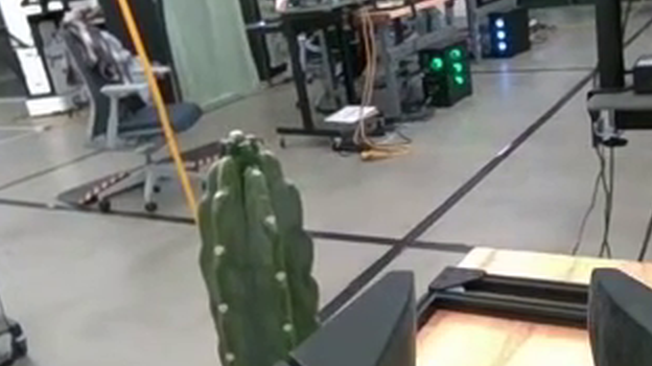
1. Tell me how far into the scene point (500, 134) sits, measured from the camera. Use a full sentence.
As far as I can tell, point (500, 134) is 14.8 ft from the camera.
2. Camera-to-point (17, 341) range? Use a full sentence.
Point (17, 341) has a depth from the camera of 9.4 ft.
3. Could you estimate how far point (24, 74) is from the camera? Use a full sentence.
In camera coordinates, point (24, 74) has a depth of 19.8 ft.
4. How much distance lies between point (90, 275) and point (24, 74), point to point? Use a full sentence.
The straight-line distance between point (90, 275) and point (24, 74) is 10.4 ft.
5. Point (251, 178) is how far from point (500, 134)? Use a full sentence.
Measured in 3D, the distance from point (500, 134) to point (251, 178) is 14.2 ft.
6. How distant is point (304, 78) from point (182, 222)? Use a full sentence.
A straight line from point (182, 222) to point (304, 78) would be 5.4 ft long.
